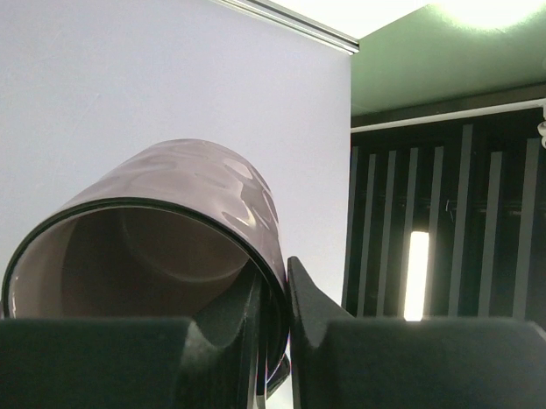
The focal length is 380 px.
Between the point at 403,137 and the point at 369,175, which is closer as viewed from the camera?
the point at 403,137

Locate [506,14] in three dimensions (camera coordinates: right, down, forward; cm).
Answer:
(68.6, -55.9, 108.9)

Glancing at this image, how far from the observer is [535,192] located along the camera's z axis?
5.507 feet

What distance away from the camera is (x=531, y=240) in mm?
1684

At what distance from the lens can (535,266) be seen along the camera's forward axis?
5.496 ft

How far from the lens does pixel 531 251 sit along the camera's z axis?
5.541 feet

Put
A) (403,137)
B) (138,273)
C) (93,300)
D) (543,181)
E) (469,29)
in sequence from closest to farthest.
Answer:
(93,300) → (138,273) → (469,29) → (543,181) → (403,137)

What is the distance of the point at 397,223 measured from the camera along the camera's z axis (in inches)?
91.26

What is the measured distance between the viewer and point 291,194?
906 mm

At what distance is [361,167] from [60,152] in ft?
7.191

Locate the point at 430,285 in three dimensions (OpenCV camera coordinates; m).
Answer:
(0.893, 0.461, 2.098)

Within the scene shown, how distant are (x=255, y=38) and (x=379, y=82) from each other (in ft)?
3.407

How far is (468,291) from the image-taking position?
1.931m

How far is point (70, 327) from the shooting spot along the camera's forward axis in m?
0.035

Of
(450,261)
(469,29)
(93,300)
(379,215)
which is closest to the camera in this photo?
(93,300)

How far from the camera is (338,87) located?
3.228ft

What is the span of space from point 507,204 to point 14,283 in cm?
207.8

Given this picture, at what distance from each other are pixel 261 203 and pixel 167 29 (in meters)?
0.701

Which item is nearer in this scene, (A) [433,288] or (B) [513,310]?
(B) [513,310]

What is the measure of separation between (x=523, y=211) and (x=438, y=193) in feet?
1.474

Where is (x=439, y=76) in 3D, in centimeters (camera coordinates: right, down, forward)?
(70.2, -53.8, 156.9)

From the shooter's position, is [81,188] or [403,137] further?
[403,137]

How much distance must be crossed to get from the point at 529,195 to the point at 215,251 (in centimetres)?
193.7
